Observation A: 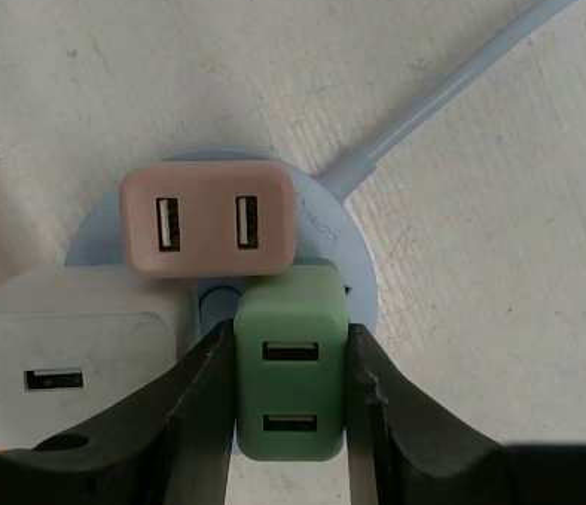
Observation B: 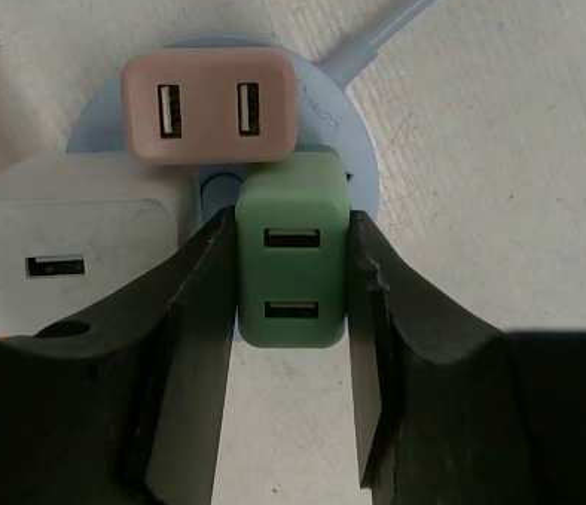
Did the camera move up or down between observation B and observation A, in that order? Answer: up
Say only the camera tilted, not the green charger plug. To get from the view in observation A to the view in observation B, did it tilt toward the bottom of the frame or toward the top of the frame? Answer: toward the bottom of the frame
